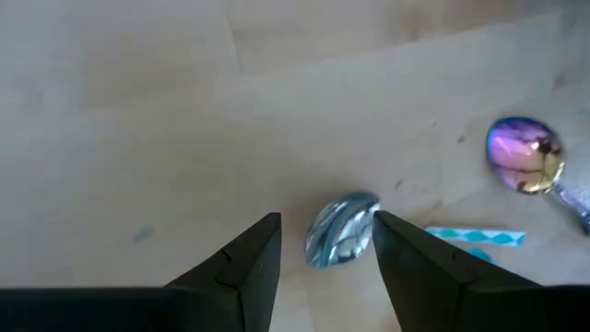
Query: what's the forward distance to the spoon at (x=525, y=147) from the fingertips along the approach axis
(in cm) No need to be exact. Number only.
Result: 7
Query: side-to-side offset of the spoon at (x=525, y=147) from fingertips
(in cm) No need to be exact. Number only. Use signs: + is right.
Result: +12
